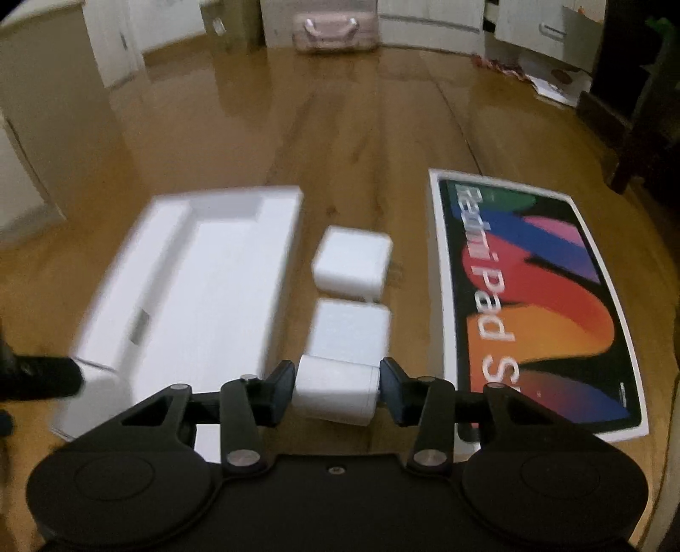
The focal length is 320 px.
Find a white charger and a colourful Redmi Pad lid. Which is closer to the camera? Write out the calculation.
White charger: pixel (352, 265), depth: about 23.1 cm
Colourful Redmi Pad lid: pixel (531, 297), depth: about 19.2 cm
Comparison: 19.2 < 23.1
Closer to the camera: colourful Redmi Pad lid
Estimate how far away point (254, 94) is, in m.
0.557
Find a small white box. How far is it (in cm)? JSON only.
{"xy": [347, 335], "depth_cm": 20.1}
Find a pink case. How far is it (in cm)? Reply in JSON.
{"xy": [335, 30], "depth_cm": 68.6}
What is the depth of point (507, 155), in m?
0.380
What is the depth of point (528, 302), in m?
0.190
